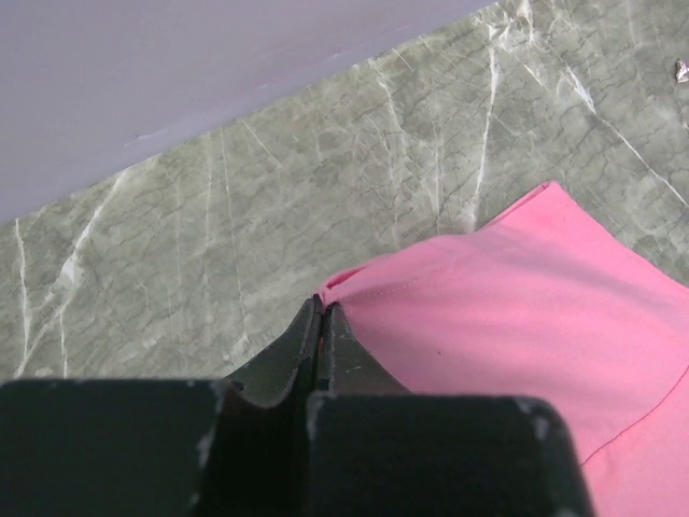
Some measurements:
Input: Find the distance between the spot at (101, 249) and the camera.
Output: 234 mm
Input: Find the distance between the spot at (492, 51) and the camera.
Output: 251 mm
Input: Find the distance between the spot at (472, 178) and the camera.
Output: 238 mm
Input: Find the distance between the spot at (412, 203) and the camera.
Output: 236 mm
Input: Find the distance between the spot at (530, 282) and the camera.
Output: 219 mm
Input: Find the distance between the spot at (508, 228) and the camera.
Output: 231 mm
